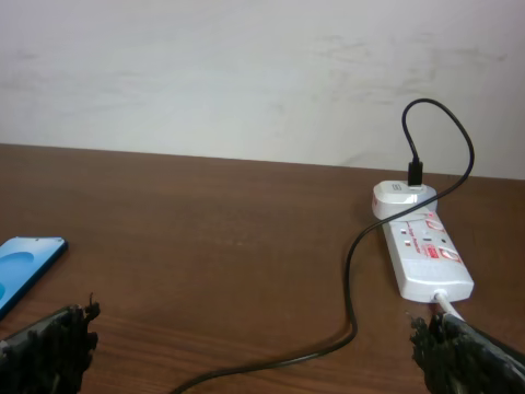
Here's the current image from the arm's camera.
Prompt: side-to-side offset of the white adapter @ (431, 271) from fingertips
I need it in inches. Answer in JSON. Count left as positive.
Response: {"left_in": -6.5}

Prompt: Along the approach axis only, how far from the fingertips to the white adapter @ (431, 271) in inches? Answer in JSON.
Response: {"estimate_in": 8.2}

